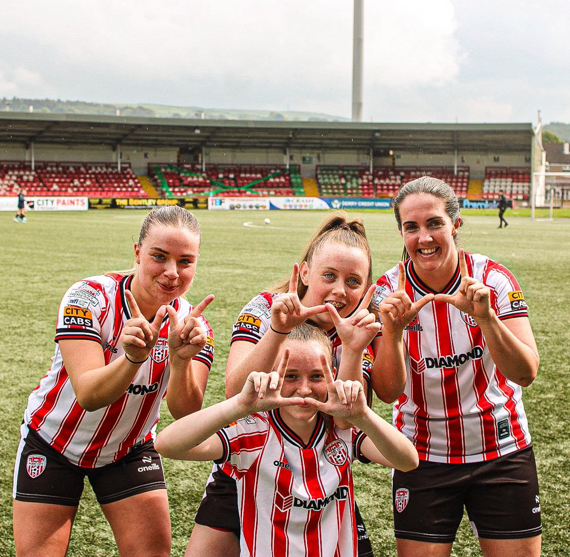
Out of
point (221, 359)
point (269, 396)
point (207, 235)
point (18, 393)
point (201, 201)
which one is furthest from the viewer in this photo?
point (201, 201)

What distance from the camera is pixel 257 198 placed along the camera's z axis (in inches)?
1799

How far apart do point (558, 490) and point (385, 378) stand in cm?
173

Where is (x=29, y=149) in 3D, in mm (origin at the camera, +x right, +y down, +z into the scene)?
(-20924, -10530, 51000)

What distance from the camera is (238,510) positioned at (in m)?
2.53

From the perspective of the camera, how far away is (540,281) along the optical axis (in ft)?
35.9

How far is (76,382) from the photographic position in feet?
8.29

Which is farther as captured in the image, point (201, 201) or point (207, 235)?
point (201, 201)

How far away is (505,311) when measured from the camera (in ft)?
8.75

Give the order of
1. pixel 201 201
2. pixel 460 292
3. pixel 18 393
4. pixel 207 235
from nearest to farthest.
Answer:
1. pixel 460 292
2. pixel 18 393
3. pixel 207 235
4. pixel 201 201

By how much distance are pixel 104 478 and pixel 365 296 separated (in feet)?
4.67

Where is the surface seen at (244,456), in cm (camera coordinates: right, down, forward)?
(-15, 67, 234)

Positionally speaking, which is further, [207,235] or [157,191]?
[157,191]

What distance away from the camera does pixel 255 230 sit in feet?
76.9

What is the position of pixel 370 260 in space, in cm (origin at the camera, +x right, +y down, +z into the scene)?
(38, -8, 278)

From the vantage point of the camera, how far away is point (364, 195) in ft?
174

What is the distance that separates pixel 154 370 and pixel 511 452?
158 centimetres

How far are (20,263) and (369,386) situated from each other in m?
12.0

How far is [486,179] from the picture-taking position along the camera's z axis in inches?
2189

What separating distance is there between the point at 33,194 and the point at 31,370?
43.9 meters

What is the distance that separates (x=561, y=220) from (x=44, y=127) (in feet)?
121

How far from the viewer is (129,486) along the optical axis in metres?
2.78

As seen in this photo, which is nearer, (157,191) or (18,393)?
(18,393)
